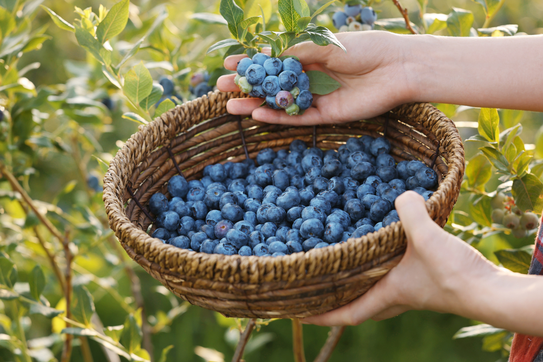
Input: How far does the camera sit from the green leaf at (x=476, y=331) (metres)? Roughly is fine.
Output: 0.57 m
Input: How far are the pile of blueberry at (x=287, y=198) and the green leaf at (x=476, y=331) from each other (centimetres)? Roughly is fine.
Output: 25 cm
